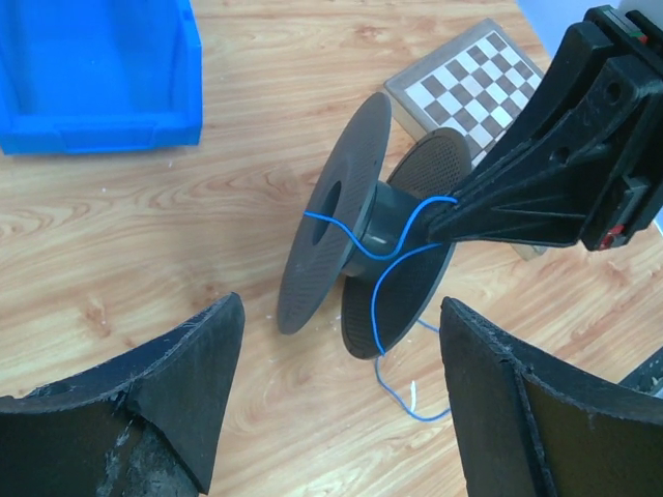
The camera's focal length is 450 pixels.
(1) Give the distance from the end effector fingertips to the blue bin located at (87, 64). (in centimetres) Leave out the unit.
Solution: 42.2
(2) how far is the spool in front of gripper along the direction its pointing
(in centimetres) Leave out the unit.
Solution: 19.4
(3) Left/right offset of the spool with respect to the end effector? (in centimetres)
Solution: right 5.8
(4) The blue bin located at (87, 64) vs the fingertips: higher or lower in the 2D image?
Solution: higher
